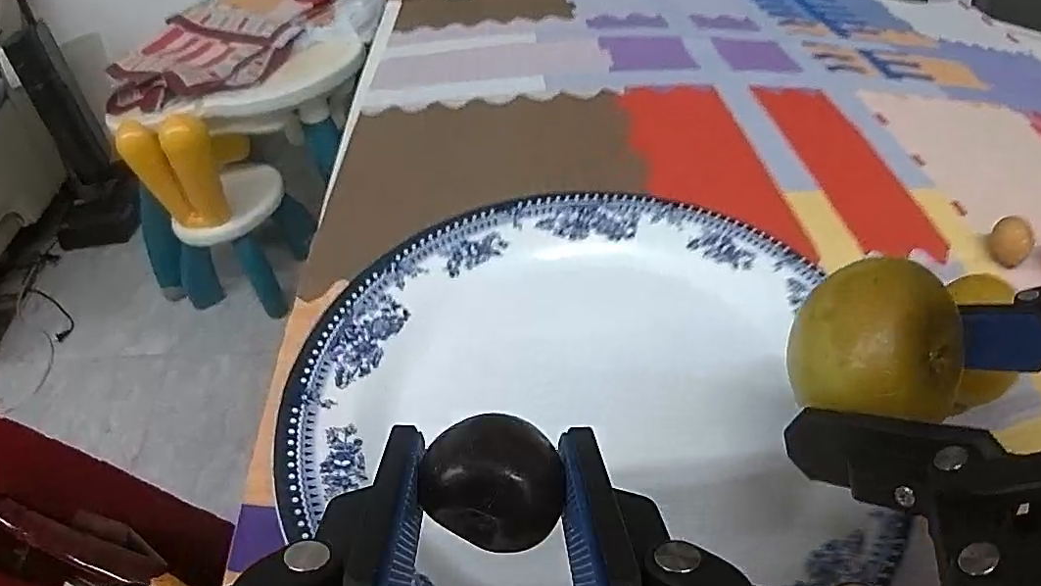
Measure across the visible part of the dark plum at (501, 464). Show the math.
Actual size ≈ 2.5 cm
Endpoints: (465, 540), (524, 420)
Apparent size = sqrt((524 - 465)^2 + (540 - 420)^2) = 134 px
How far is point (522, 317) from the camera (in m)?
0.229
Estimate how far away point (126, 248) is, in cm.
150.4
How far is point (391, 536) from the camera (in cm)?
8.2
